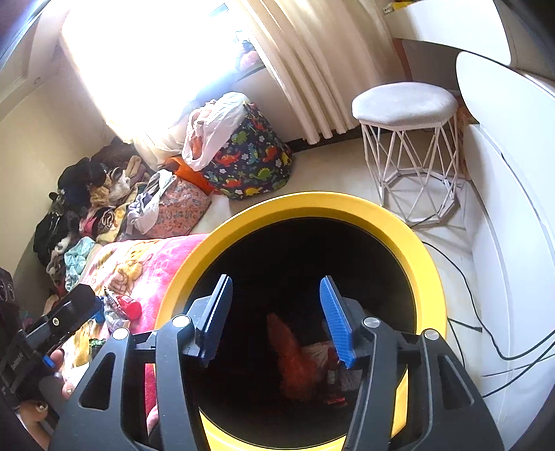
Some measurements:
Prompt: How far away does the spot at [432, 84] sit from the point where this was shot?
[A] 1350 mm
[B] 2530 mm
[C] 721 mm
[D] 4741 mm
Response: C

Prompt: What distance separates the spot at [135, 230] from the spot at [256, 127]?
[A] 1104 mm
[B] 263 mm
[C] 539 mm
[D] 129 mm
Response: A

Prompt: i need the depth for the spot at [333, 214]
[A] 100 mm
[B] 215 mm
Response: B

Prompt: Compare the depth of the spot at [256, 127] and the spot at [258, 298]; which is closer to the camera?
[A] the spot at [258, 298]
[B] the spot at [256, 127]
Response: A

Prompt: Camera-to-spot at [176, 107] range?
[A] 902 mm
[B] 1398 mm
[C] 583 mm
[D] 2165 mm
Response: B

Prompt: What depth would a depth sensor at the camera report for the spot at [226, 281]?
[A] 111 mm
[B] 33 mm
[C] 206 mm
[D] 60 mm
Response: A

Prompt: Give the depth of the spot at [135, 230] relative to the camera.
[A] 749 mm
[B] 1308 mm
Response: B

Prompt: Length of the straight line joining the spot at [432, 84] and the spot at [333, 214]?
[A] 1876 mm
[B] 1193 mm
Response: B

